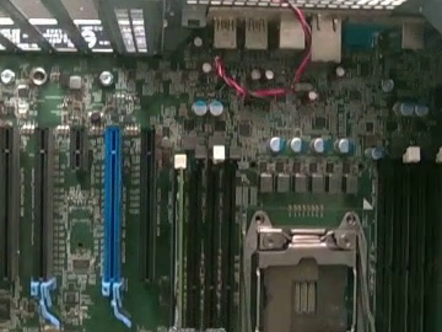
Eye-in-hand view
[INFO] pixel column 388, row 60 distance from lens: 0.311 m
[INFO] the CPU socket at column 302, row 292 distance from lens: 0.302 m
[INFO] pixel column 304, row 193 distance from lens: 0.304 m
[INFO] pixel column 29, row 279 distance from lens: 0.282 m
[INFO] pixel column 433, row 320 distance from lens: 0.313 m
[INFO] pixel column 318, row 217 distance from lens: 0.306 m
